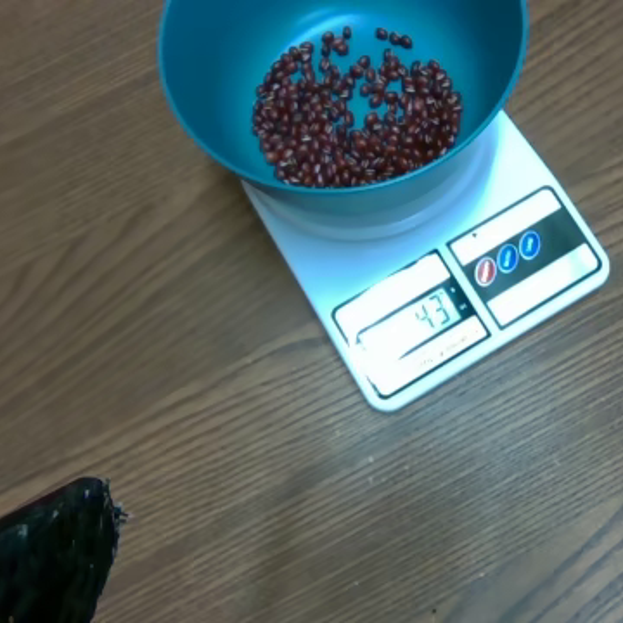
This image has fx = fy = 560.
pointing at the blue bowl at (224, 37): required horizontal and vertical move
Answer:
8.6 cm left; 7.3 cm up
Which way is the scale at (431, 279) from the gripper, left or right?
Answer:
right
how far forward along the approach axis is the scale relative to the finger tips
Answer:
21.2 cm
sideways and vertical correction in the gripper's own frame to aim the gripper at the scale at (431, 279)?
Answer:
2.3 cm right; 4.6 cm down
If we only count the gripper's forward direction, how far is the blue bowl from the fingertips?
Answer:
25.3 cm
